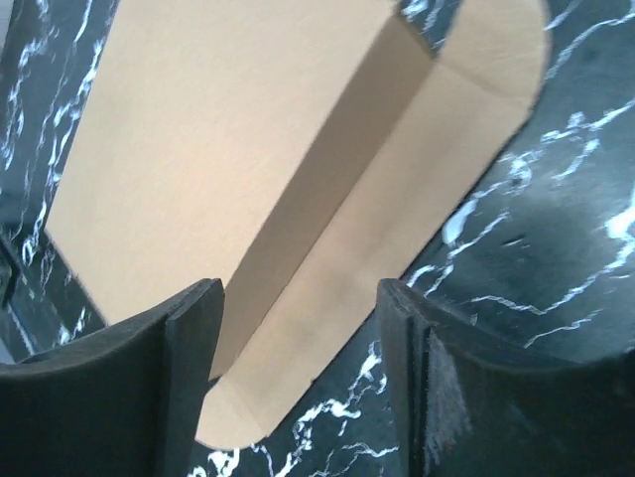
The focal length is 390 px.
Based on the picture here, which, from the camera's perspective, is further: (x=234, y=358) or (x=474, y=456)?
(x=234, y=358)

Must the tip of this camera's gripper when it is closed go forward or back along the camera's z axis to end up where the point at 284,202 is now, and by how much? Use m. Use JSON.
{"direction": "forward", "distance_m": 0.048}

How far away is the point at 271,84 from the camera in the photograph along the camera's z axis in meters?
0.19

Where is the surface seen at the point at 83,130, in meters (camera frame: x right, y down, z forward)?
(-0.169, -0.080, 0.278)

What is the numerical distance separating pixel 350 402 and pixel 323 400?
2.0 cm

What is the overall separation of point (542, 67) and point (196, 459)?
0.37 metres

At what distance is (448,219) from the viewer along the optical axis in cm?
21.2

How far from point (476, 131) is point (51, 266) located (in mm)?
460

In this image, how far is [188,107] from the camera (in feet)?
0.73

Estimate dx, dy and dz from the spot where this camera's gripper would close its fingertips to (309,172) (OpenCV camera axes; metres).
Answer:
(0.003, -0.051, 0.046)

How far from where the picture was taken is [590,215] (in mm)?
179

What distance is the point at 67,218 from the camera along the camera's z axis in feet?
0.96

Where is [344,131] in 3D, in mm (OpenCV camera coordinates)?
(13, -55, 193)

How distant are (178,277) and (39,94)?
0.36 m

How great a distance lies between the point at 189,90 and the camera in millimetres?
221

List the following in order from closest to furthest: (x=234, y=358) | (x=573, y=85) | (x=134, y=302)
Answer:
(x=573, y=85), (x=134, y=302), (x=234, y=358)

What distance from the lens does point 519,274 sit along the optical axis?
19.5 centimetres

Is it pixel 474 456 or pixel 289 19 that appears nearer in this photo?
pixel 474 456

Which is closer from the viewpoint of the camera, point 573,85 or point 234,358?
point 573,85

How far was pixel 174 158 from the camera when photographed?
230 millimetres

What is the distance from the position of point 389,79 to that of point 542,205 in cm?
9.6

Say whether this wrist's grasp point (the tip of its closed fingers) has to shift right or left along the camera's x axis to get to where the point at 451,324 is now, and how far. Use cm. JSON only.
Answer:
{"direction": "right", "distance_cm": 4.0}

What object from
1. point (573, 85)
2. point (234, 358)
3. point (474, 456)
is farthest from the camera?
point (234, 358)

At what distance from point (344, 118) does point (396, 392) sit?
125 mm

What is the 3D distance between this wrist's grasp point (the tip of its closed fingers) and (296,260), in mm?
102

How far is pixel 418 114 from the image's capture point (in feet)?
0.71

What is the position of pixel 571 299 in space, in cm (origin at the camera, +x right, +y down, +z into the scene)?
(12.0, 2.7, 18.4)
